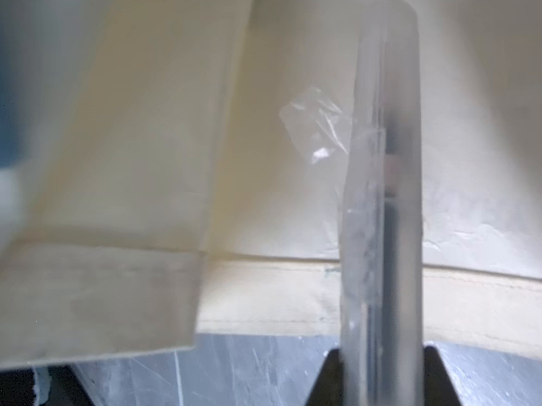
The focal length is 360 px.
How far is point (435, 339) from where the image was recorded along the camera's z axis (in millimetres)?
191

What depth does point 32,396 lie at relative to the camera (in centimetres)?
41.2

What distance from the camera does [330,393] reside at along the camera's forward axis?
7.9cm

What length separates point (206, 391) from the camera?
30.2cm

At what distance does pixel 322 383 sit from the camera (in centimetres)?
8.1

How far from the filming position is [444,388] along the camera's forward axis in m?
0.07
